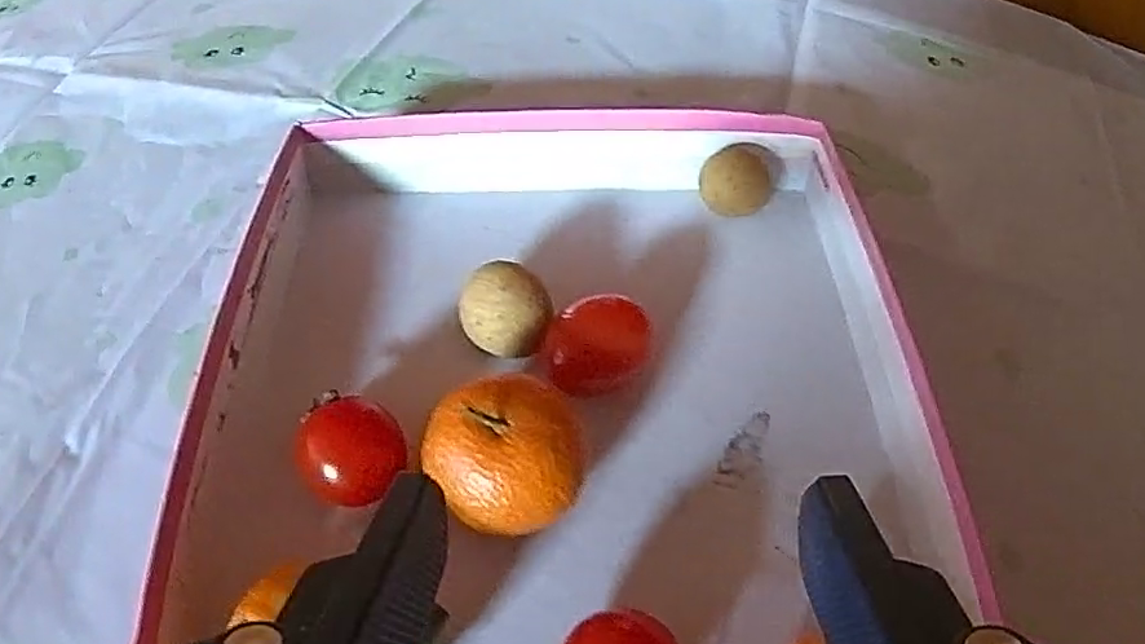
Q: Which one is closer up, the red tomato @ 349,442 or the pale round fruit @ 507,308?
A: It's the red tomato.
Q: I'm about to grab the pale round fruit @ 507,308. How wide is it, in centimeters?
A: 2.5 cm
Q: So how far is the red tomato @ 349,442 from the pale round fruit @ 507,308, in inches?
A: Best guess: 2.2 in.
